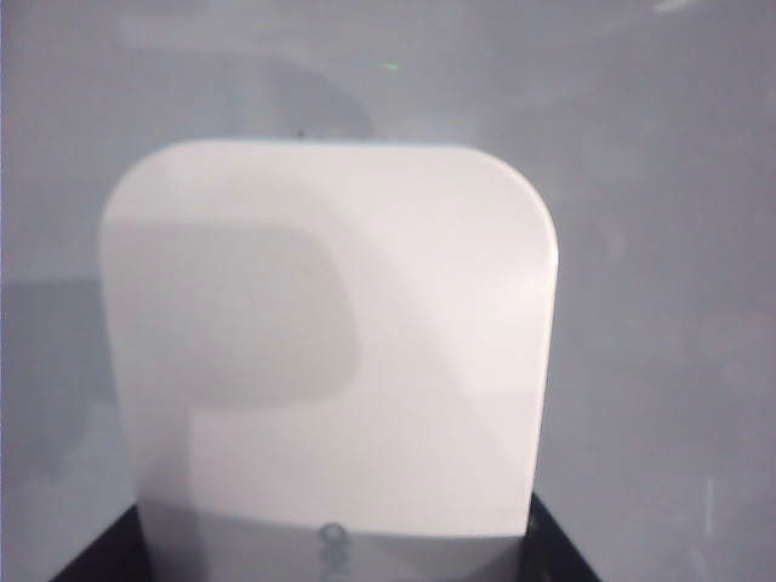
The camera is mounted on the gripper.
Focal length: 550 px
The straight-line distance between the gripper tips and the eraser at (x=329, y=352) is 0.033 m.
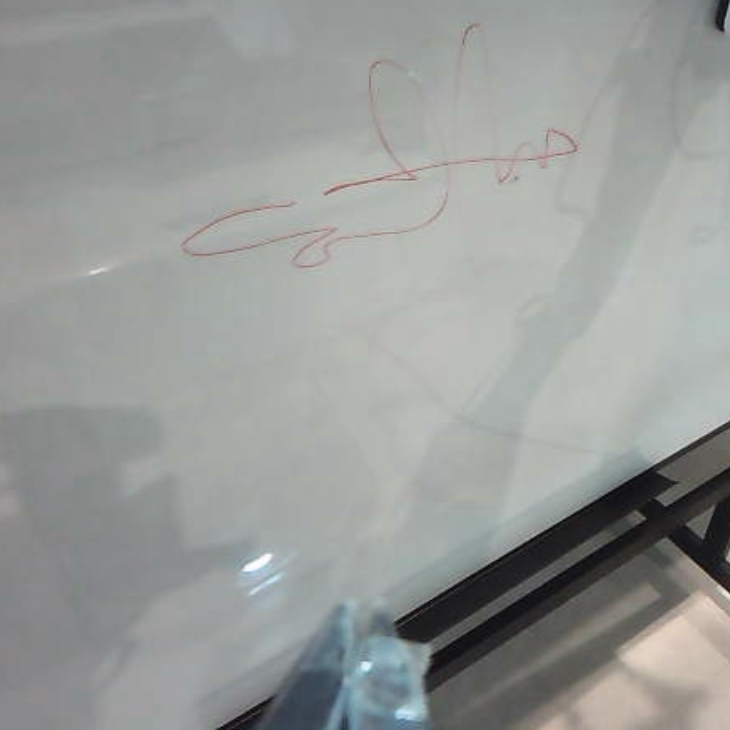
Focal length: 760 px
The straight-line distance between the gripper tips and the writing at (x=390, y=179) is 0.422 m.
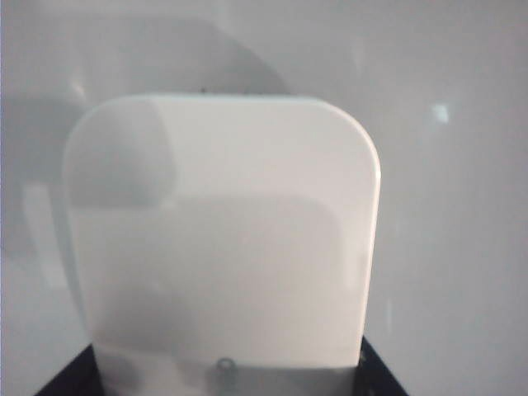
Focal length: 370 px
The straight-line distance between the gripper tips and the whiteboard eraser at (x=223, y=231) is 0.034 m.
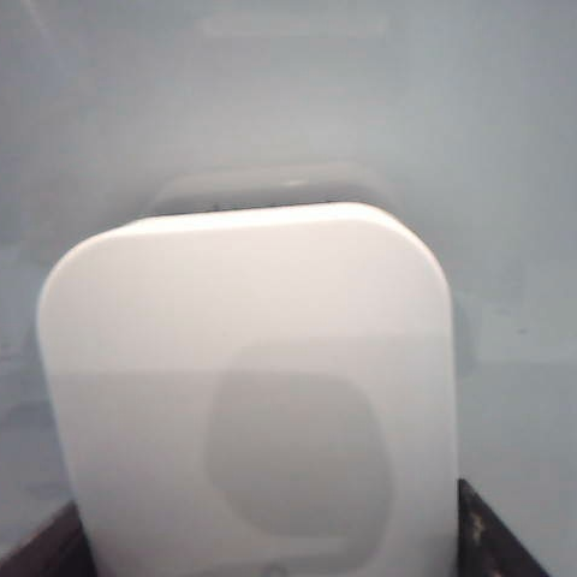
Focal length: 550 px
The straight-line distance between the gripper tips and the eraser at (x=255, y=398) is 0.026 m.
